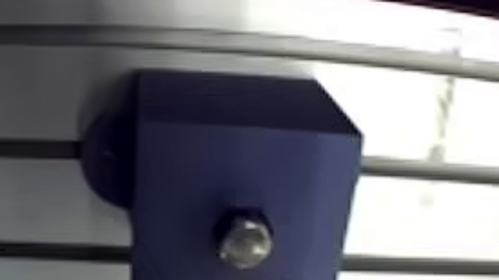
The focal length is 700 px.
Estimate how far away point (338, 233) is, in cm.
23.5
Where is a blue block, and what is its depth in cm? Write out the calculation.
Pixel: (245, 140)
Edge pixels: (135, 194), (351, 200)
Size in pixels = sqrt((351 - 135)**2 + (200 - 194)**2) = 216 px
Physical size ~ 7.3 cm
Depth = focal length * physical size / size in pixels = 700 * 7.3 / 216 = 23.7 cm
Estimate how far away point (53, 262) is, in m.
0.32
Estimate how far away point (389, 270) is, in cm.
32.6
